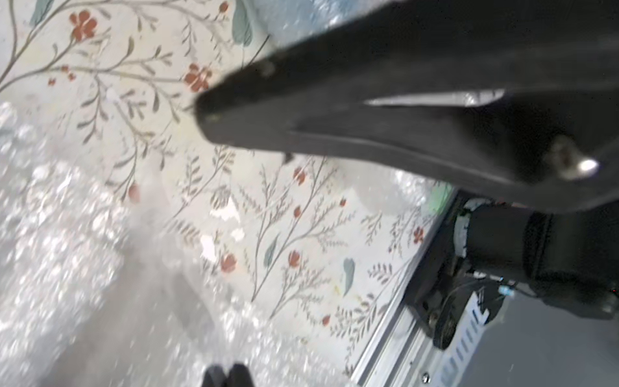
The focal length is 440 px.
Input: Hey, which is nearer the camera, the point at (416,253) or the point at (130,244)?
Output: The point at (130,244)
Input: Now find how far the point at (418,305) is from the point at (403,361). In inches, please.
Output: 1.9 inches
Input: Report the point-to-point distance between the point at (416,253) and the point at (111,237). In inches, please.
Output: 11.0 inches
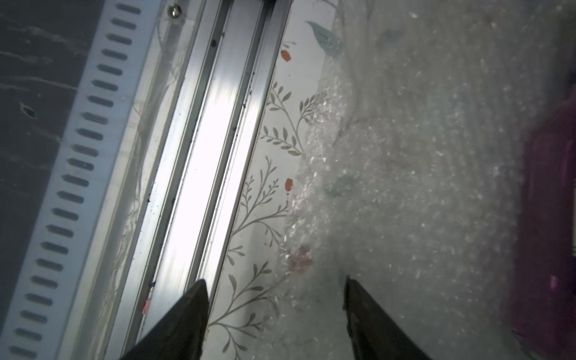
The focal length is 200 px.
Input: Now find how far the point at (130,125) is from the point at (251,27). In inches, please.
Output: 4.2 inches
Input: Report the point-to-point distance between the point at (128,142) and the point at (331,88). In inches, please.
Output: 5.8 inches
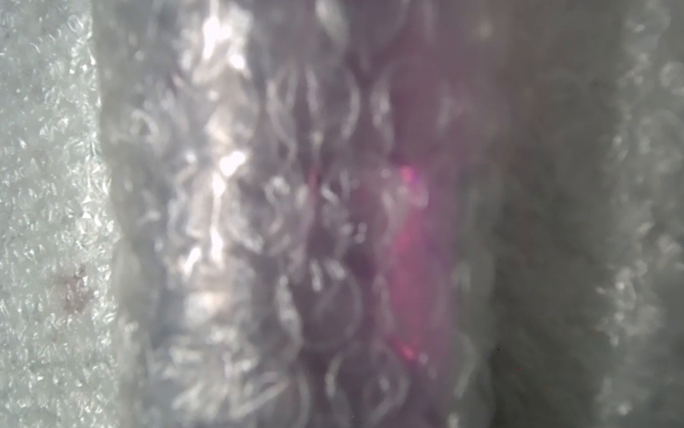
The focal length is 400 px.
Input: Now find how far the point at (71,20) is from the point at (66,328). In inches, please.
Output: 4.2 inches
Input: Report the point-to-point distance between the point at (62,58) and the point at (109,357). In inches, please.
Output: 4.0 inches
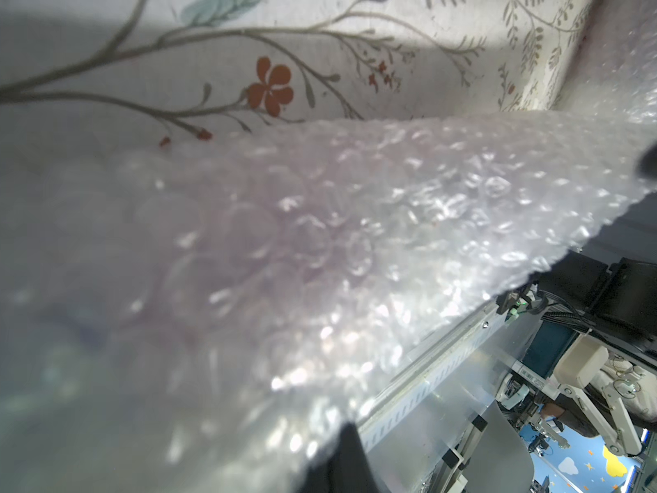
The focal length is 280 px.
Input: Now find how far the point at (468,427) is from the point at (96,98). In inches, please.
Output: 32.8 inches
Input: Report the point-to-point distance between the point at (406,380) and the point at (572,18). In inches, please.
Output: 11.2 inches
